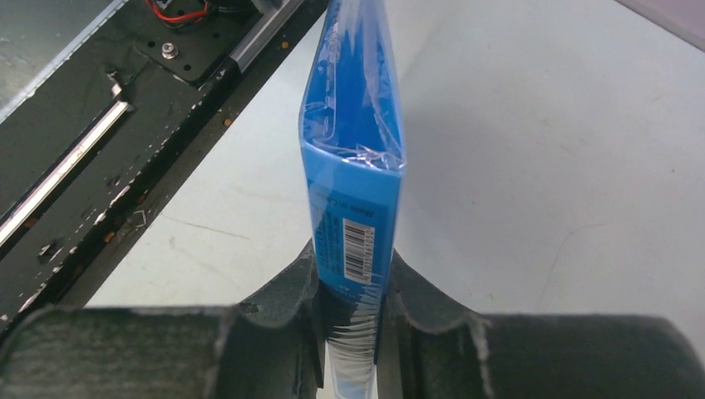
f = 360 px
Which one is farther, camera-wise: the point at column 261, row 246 or the point at column 276, row 24? Answer in a sentence. Of the point at column 261, row 246 and the point at column 276, row 24, the one with the larger depth is the point at column 276, row 24.
What is the depth value of the point at column 234, row 65? Answer in a sentence. Judging by eye, the point at column 234, row 65 is 326 millimeters from the camera.
Estimate the distance between the camera and the point at column 61, row 38. Answer in a sentence. Relative to the camera, the point at column 61, row 38 sits at a depth of 318 millimeters.
